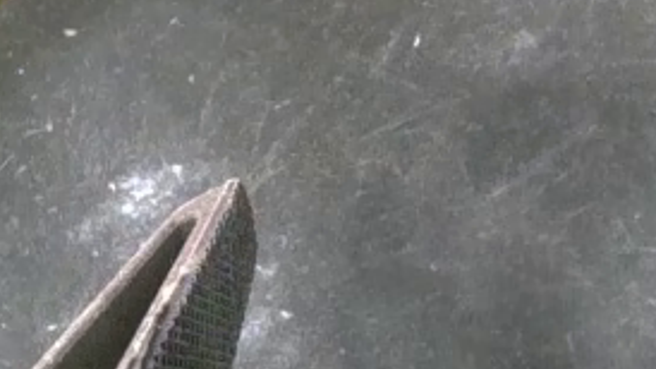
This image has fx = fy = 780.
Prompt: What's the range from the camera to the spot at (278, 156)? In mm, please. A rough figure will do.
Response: Approximately 243 mm

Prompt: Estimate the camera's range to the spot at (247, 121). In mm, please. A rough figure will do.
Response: Approximately 247 mm

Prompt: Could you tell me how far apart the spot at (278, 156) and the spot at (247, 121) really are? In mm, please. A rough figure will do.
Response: Approximately 15 mm

